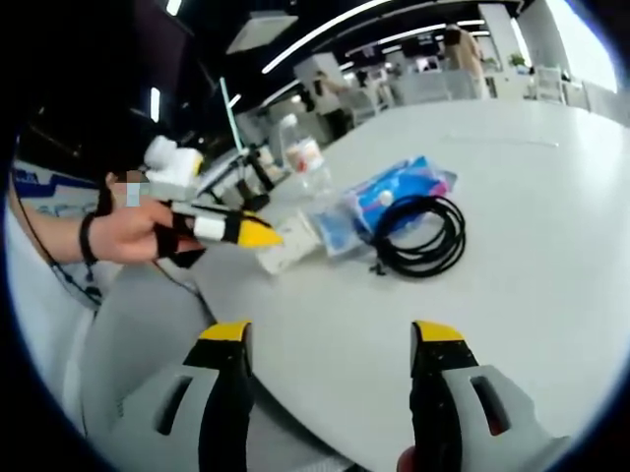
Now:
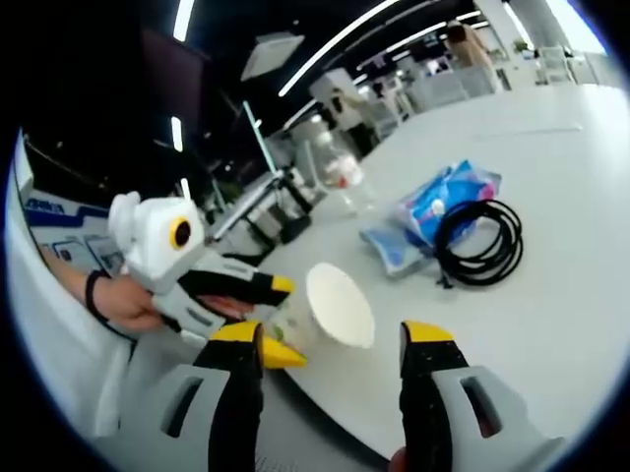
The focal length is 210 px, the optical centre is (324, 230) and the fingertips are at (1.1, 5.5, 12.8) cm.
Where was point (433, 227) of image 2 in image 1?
[377, 216]
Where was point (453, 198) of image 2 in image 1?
[403, 190]
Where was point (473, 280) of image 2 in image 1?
[409, 271]
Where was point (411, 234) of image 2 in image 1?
[357, 221]
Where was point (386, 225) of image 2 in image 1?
[335, 210]
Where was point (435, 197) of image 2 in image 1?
[384, 188]
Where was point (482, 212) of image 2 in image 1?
[430, 208]
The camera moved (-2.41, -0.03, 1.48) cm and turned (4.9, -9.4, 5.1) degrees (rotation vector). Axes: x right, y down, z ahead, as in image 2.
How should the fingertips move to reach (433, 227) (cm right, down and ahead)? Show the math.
Same point in image 1: (377, 216)
Lens distortion: too large to triangulate
Depth ≈ 23.0 cm
Right of the camera ≈ 13.3 cm
Down from the camera ≈ -0.4 cm
From the fingertips = (right, down, depth) - fingertips = (13.3, -0.4, 23.0) - (1.1, 5.5, 12.8) = (12.2, -5.9, 10.2) cm
Is that point where the fingertips would close? no
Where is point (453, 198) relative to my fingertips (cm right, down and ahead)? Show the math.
Same point in image 1: (403, 190)
Lens distortion: too large to triangulate
Depth ≈ 23.4 cm
Right of the camera ≈ 16.9 cm
Down from the camera ≈ -4.3 cm
From the fingertips = (right, down, depth) - fingertips = (16.9, -4.3, 23.4) - (1.1, 5.5, 12.8) = (15.8, -9.8, 10.6) cm
Is that point where the fingertips would close? no
